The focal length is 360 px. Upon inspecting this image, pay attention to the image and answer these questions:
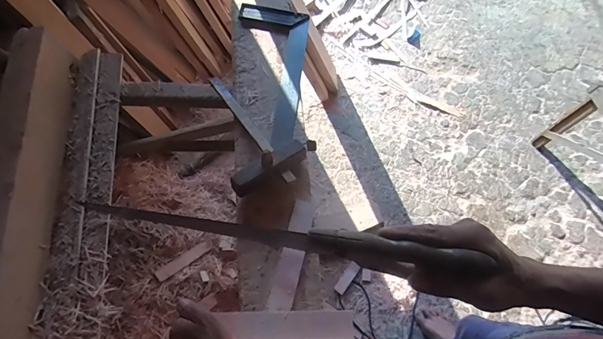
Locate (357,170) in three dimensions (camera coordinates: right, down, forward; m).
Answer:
(0.227, 0.004, 1.453)

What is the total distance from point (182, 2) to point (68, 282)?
986mm

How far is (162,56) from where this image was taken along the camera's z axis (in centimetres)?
130.4

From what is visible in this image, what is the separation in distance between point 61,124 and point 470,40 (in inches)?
67.48

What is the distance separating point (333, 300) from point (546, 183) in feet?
3.221

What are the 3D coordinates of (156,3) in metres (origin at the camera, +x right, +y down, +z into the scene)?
(-0.462, -0.529, 1.143)

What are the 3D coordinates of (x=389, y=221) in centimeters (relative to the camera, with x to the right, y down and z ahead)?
(33.3, 19.8, 136.7)

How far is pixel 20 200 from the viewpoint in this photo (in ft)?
2.064

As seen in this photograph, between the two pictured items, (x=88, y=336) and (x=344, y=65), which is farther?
(x=344, y=65)

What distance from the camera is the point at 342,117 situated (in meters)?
1.527

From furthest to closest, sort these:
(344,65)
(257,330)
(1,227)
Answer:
(344,65) → (1,227) → (257,330)

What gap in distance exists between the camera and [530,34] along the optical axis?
5.749 ft

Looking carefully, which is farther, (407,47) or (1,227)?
(407,47)

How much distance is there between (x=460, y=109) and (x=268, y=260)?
1275 millimetres

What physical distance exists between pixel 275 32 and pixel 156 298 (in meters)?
0.796

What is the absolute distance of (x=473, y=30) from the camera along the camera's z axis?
1.747 metres

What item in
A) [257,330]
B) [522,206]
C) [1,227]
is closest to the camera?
[257,330]

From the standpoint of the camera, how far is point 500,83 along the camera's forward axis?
64.62 inches

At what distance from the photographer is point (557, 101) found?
1614mm

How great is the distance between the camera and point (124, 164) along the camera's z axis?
1238 millimetres

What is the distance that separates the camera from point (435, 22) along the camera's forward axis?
5.740 feet

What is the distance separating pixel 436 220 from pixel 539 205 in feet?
1.388

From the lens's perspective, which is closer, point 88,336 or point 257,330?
point 257,330
